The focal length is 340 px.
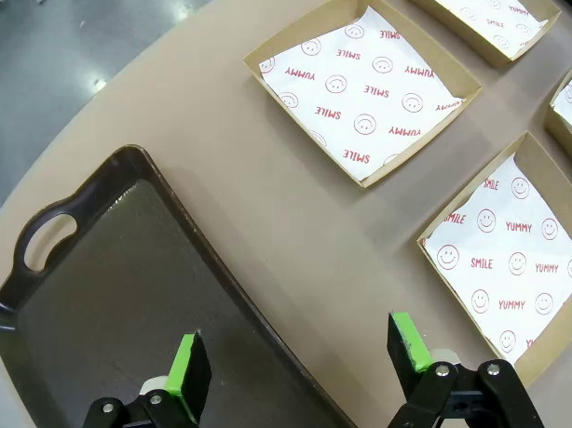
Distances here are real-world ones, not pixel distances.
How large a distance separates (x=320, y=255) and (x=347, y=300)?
1.53 inches

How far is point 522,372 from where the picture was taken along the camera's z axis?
195 millimetres

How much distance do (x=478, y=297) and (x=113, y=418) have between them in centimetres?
24.2

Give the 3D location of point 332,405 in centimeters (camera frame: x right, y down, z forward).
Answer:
(3.3, 13.7, 21.4)

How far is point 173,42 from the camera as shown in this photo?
0.978ft

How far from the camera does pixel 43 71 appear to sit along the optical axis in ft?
3.497

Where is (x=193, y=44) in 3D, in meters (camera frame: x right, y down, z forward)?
(-0.091, -0.166, 0.293)

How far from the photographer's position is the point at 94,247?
10.56 inches

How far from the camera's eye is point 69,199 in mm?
263

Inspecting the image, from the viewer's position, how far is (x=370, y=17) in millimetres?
263

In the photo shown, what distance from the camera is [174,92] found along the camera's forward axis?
0.285 m

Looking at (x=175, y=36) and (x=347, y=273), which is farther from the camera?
(x=175, y=36)

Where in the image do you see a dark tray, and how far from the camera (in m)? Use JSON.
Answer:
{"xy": [103, 290], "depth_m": 0.260}

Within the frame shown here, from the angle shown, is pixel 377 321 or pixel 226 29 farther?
pixel 226 29

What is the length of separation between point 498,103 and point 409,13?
0.120m

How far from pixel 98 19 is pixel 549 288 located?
5.075 ft

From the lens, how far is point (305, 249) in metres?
0.244
